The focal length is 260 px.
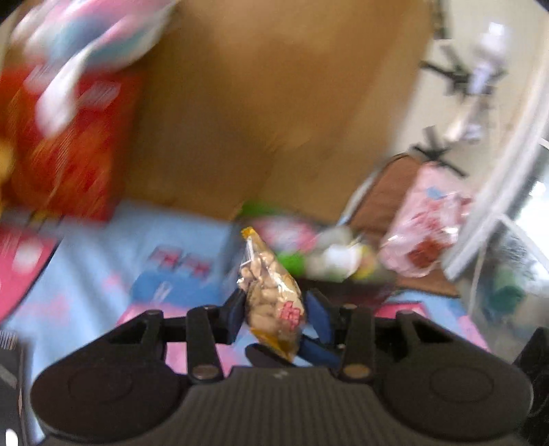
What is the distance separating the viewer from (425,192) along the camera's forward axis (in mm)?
408

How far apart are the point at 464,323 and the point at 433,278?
13.8 centimetres

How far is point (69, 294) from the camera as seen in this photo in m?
0.180

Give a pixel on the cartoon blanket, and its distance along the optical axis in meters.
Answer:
(103,273), 0.220 meters

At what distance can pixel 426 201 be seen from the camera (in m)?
0.413

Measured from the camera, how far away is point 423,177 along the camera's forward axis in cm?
40.3

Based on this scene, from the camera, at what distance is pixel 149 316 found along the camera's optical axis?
86mm

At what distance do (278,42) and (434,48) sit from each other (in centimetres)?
30.3

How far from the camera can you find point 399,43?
0.291m

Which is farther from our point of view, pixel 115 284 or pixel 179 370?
pixel 115 284

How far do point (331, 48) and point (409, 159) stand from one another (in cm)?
26.1

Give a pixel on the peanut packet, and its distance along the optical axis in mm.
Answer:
(271, 298), 134 mm

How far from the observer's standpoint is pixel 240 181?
41.4 cm

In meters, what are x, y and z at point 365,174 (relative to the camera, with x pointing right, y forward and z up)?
(0.158, 0.450, 0.116)

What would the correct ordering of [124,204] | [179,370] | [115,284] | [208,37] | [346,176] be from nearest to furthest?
[179,370] < [115,284] < [208,37] < [124,204] < [346,176]

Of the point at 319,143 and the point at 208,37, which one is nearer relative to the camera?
the point at 208,37

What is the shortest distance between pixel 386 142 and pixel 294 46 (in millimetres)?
228

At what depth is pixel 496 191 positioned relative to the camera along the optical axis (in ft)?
1.703

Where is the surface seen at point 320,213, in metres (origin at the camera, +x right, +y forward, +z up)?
(0.079, 0.498, 0.045)
